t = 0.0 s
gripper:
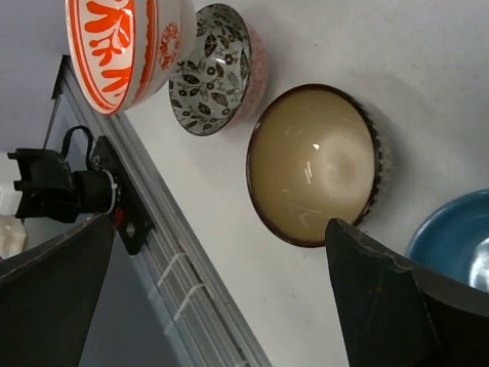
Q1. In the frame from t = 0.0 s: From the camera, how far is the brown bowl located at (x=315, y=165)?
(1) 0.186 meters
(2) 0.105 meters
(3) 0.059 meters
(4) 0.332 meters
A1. (4)

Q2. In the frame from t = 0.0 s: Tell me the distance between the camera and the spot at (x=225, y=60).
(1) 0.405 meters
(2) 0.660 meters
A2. (1)

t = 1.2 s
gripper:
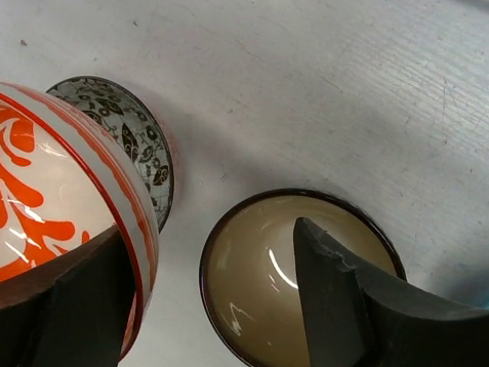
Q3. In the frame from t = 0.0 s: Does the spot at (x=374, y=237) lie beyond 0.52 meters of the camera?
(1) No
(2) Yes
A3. (1)

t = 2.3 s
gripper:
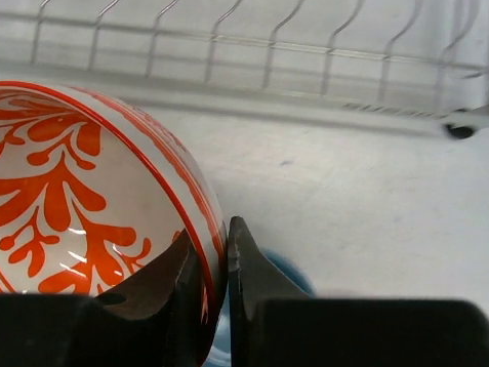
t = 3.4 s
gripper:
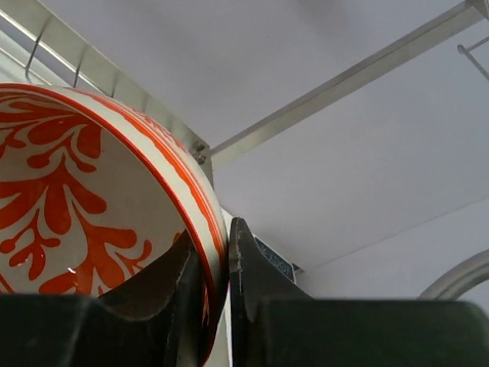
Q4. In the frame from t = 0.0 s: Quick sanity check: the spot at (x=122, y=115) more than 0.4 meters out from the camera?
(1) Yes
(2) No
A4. (1)

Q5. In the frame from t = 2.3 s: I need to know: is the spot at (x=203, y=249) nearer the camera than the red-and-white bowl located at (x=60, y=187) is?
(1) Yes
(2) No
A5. (1)

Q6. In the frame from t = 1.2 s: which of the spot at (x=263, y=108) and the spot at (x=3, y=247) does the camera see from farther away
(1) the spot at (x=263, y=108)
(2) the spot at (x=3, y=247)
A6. (1)

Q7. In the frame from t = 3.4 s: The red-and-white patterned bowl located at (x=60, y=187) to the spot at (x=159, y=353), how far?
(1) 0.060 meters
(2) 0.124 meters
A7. (2)

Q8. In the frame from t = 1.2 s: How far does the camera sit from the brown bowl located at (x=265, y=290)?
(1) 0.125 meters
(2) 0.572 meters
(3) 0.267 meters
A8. (3)

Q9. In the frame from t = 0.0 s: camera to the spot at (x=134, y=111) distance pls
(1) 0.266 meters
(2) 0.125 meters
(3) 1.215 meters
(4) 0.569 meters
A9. (4)

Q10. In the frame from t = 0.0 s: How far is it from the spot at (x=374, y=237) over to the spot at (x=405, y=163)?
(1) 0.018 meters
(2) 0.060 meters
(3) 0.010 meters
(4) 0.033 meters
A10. (2)

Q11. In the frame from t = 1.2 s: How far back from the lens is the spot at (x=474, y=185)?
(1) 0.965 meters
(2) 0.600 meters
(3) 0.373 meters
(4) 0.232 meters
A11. (4)

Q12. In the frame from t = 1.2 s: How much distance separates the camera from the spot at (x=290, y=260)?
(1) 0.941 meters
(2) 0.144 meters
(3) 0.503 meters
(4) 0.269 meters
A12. (4)

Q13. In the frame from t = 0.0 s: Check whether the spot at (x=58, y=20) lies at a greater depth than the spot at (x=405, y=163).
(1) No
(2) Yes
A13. (2)

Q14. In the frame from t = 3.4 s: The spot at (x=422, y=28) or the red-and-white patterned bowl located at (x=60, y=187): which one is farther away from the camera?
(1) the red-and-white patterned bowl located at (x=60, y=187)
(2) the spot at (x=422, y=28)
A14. (2)

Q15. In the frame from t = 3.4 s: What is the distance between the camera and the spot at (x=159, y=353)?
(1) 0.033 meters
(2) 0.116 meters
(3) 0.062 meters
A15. (3)

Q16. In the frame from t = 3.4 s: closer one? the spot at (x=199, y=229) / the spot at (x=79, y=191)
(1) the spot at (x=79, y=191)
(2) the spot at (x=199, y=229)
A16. (2)

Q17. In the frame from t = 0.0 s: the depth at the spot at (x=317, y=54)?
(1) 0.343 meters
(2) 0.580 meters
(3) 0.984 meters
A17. (1)

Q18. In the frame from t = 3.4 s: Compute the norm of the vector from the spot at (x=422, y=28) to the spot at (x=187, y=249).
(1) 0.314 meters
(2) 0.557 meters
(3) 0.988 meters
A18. (1)

